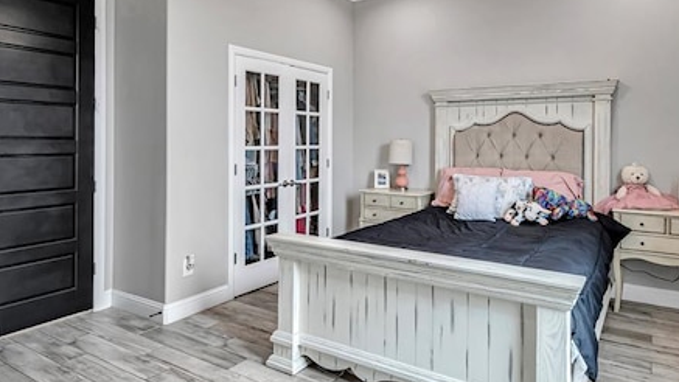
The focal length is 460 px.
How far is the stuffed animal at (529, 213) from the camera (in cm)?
328.9
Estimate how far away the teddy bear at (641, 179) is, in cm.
356.1
